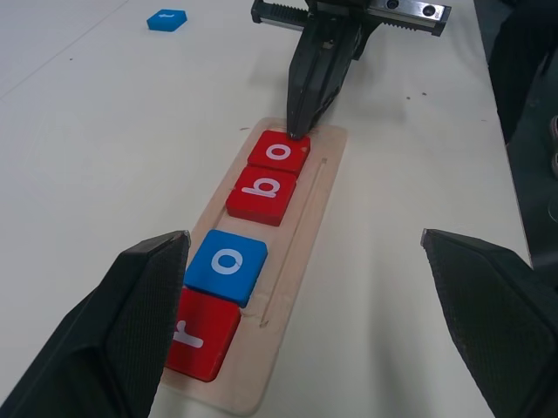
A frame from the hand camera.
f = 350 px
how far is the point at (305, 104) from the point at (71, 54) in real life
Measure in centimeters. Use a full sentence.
The direct distance between the point at (71, 54) and the point at (305, 104) works out to 25.7 cm.
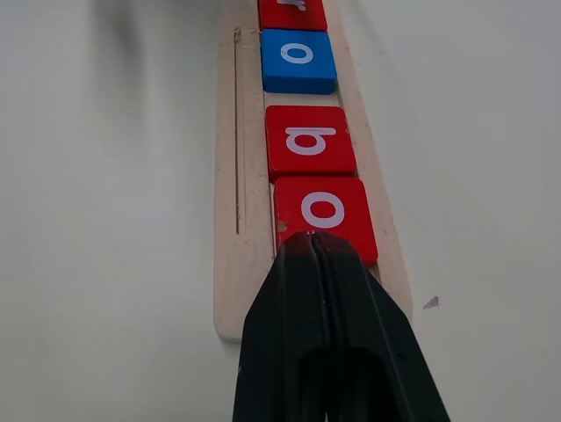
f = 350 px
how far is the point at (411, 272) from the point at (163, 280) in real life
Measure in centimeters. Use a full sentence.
The direct distance between the point at (163, 280) and the point at (411, 272) works out to 8.6 cm.
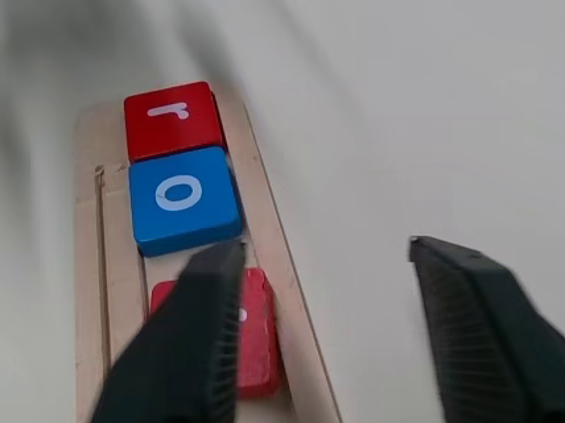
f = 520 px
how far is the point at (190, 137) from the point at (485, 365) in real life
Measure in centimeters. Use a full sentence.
The direct distance between the point at (485, 365) and the point at (190, 137) works out to 11.3 cm.
